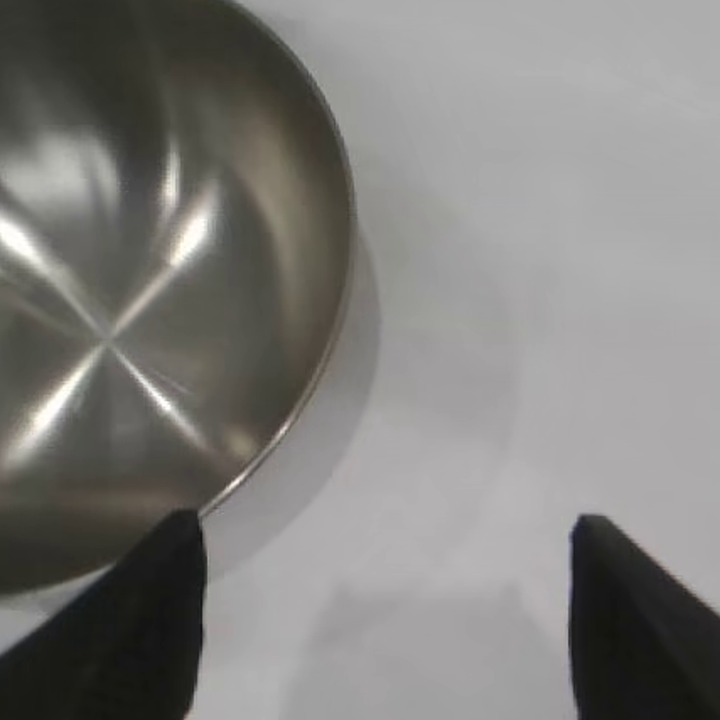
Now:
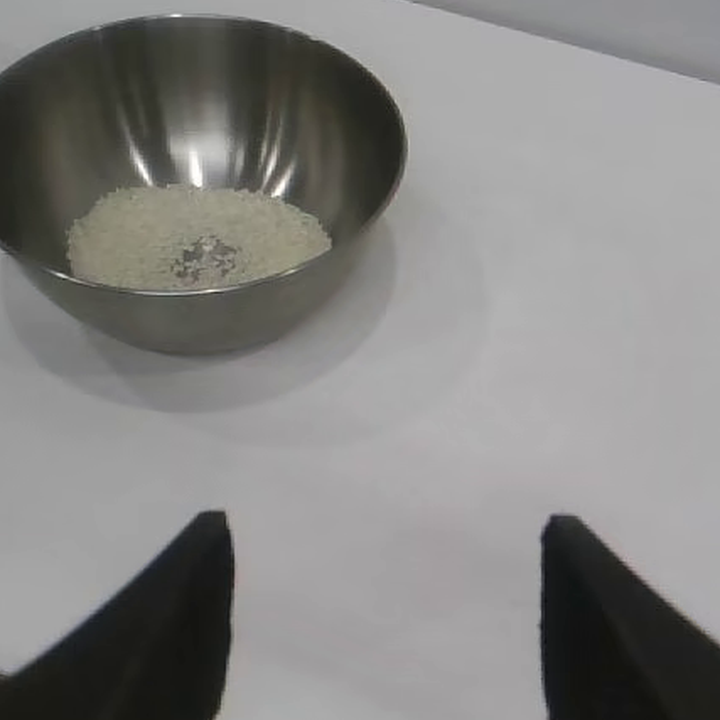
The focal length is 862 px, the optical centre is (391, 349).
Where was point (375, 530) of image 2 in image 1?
out of view
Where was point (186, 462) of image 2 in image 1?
hidden
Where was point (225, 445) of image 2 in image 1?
hidden
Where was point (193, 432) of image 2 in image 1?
hidden
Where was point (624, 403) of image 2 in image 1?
[698, 566]
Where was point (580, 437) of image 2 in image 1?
hidden
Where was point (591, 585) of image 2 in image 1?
on the gripper
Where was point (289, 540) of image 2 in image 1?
out of view
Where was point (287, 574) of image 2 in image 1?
out of view
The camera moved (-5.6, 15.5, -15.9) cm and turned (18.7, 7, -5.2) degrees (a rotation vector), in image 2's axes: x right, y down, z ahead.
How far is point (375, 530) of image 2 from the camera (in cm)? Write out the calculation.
Match in image 1: out of view, so can't triangulate
Depth by eye ~ 38.0 cm
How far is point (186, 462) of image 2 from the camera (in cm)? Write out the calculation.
Match in image 1: hidden, so can't triangulate
Depth by eye ~ 39.6 cm
